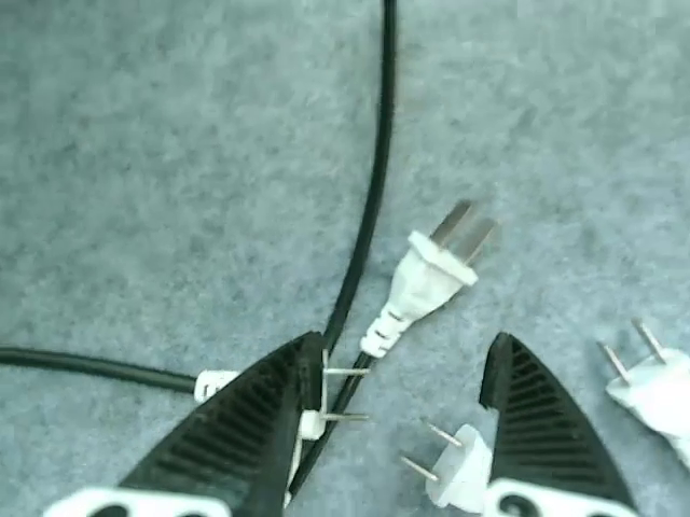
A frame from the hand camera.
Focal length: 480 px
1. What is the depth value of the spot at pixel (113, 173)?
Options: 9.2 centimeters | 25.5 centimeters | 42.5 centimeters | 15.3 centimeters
15.3 centimeters
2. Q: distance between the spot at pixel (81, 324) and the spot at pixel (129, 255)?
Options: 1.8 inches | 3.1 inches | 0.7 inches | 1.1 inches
1.1 inches
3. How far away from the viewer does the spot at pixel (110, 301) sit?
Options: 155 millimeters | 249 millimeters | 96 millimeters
155 millimeters
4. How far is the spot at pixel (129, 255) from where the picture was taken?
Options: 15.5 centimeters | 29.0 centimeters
15.5 centimeters
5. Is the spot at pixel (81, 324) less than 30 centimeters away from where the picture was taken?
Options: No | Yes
Yes
